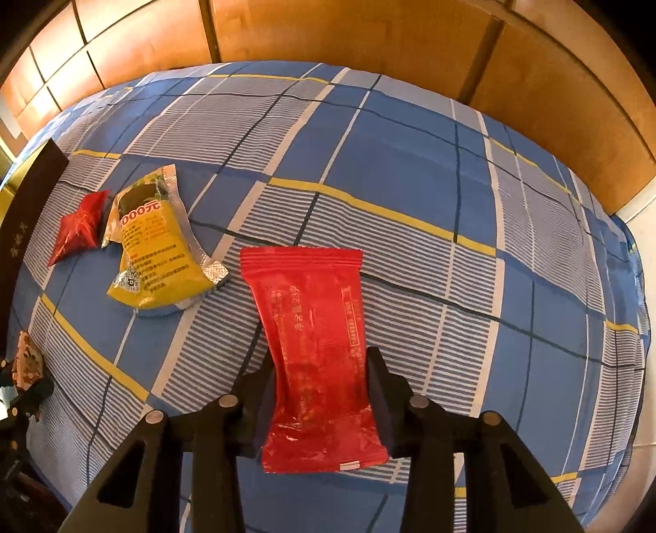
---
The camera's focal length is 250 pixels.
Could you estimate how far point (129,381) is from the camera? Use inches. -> 4.2
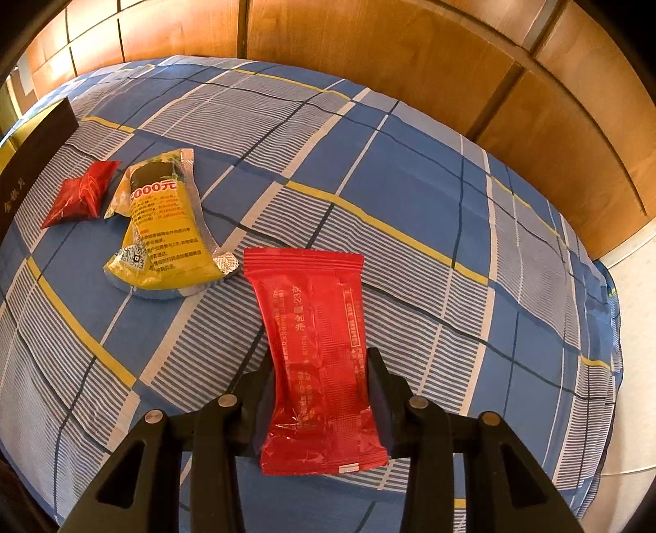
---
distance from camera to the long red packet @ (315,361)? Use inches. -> 4.1
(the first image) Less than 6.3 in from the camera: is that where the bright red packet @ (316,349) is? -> Yes.
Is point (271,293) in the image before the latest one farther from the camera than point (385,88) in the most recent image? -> No.
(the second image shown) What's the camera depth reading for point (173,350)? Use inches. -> 4.2
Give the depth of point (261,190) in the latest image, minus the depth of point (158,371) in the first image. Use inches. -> 1.7
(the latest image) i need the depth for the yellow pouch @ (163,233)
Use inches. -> 4.1
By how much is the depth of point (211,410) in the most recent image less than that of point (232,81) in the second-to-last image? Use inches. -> 5.4
